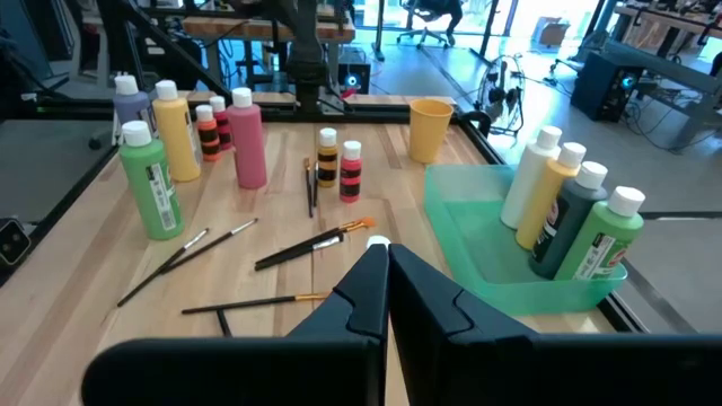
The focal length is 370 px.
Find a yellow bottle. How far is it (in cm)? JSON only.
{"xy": [560, 168], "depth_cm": 46.1}
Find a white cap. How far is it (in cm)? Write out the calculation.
Position in the image: (627, 197)
Opposite edges: (618, 213), (633, 188)
Apparent size = √((633 - 618)² + (213 - 188)²) = 29 px
Actual size ≈ 3.1 cm
Depth = focal length × actual size / apparent size = 370 × 3.1 / 29 = 39.6 cm
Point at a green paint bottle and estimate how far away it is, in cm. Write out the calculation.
Position in the image: (143, 159)
Opposite edges: (130, 185), (168, 175)
Apparent size = √((168 - 130)² + (185 - 175)²) = 39 px
Actual size ≈ 4.7 cm
Depth = focal length × actual size / apparent size = 370 × 4.7 / 39 = 44.6 cm
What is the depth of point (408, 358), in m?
0.08
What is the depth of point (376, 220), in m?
0.57
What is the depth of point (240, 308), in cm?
42.3
